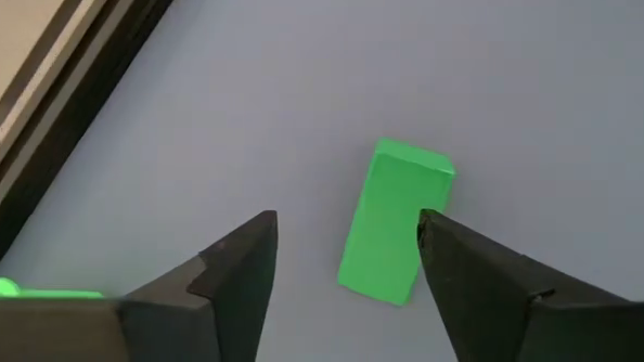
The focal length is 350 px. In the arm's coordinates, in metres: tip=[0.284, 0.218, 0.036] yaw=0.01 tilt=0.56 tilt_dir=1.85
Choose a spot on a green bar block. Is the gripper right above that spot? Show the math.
Green bar block: at (395, 221)
Spot straight below the gripper: (353, 232)
Offset right in the picture ≈ 0.016 m
Offset up in the picture ≈ 0.004 m
Picture right, in the arm's axes = (cos(yaw), sin(yaw)) = (cos(0.01), sin(0.01)) = (1.000, 0.010)
Picture up, in the arm's axes = (-sin(yaw), cos(yaw)) = (-0.010, 1.000)
Move = offset right × picture right + offset up × picture up = 0.016 × (1.000, 0.010) + 0.004 × (-0.010, 1.000) = (0.016, 0.004) m
Goal = tip + move = (0.284, 0.218) + (0.016, 0.004) = (0.300, 0.222) m
Length of the move = √(0.016² + 0.004²) = 0.016 m
Lined up (within 0.02 m)? 0.016 < 0.02, so yes
